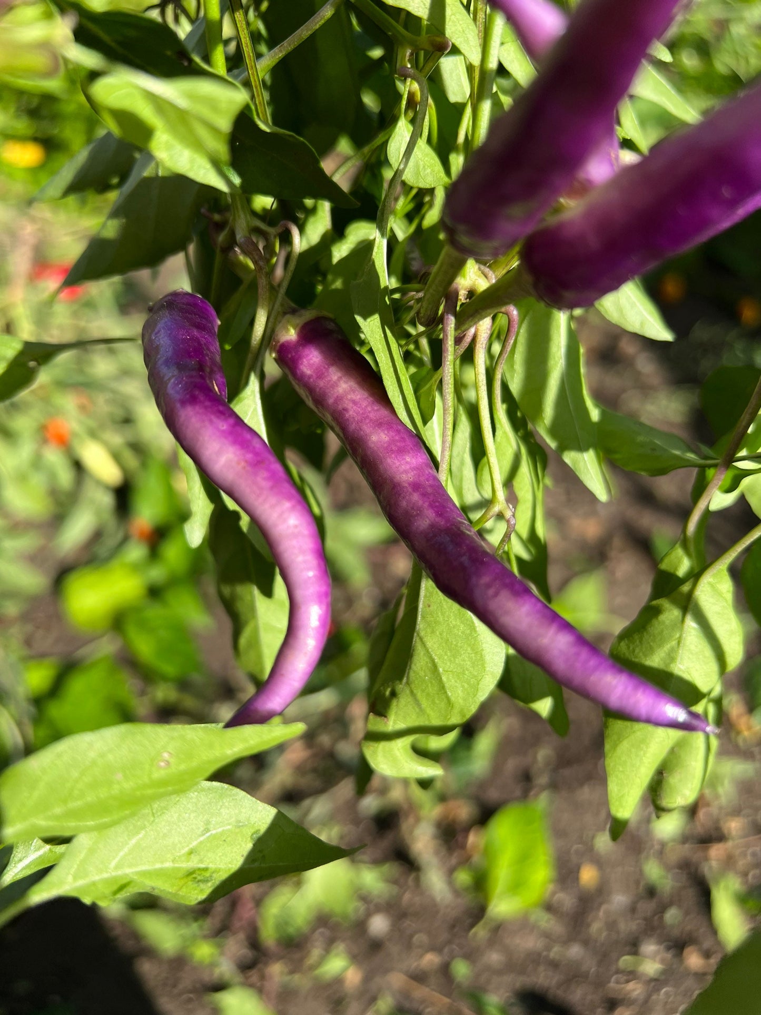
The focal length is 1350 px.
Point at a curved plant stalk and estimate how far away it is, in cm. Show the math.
Location: (489, 442)
Edge pixels: (479, 324), (512, 561)
Apparent size = √((512 − 479)² + (561 − 324)²) = 239 px
Actual size ≈ 5.1 cm
Distance from the camera = focal length × actual size ÷ apparent size = 1350 × 5.1 ÷ 239 = 28.8 cm
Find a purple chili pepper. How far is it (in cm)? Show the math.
Location: (448, 525)
Edge pixels: (278, 327), (704, 732)
Apparent size = √((704 − 278)² + (732 − 327)²) = 588 px
Actual size ≈ 11.7 cm
Distance from the camera = focal length × actual size ÷ apparent size = 1350 × 11.7 ÷ 588 = 26.9 cm
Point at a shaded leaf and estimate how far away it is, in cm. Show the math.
Location: (556, 392)
Edge pixels: (525, 303), (599, 500)
Apparent size = √((599 − 525)² + (500 − 303)²) = 210 px
Actual size ≈ 5.0 cm
Distance from the camera = focal length × actual size ÷ apparent size = 1350 × 5.0 ÷ 210 = 32.1 cm
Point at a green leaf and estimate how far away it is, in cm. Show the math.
Location: (186, 849)
Edge pixels: (33, 886), (344, 849)
Apparent size = √((344 − 33)² + (886 − 849)²) = 313 px
Actual size ≈ 6.8 cm
Distance from the camera = focal length × actual size ÷ apparent size = 1350 × 6.8 ÷ 313 = 29.3 cm
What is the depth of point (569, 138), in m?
0.215
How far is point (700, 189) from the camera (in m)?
0.221
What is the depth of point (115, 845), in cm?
28.8
